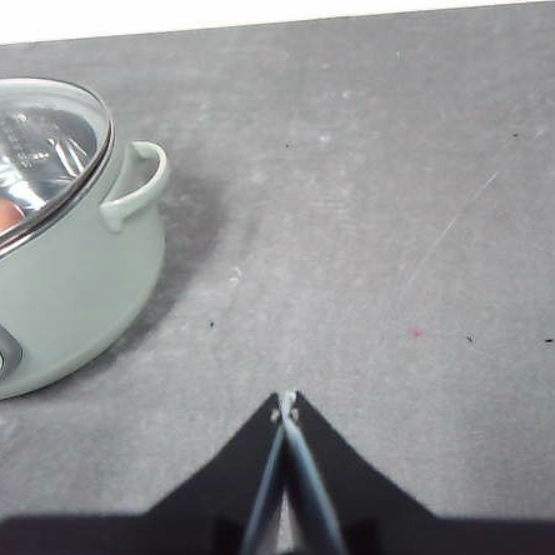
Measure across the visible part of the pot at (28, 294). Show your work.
Real size ~ 24.9 cm
Opposite edges: (23, 79), (23, 394)
Apparent size = 394 - 79 = 315 px
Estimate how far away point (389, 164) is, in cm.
53.8
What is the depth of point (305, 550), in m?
0.10
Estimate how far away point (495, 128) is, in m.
0.55
